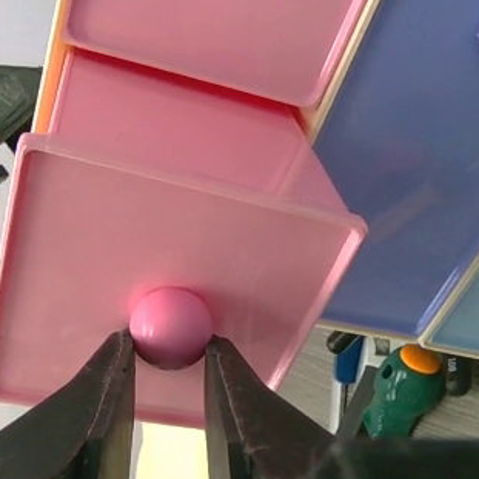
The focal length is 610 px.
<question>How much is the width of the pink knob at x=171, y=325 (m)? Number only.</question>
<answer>0.019</answer>
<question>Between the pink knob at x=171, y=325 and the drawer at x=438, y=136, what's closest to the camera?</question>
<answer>pink knob</answer>
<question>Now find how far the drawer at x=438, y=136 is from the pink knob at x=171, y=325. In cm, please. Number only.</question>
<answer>11.1</answer>
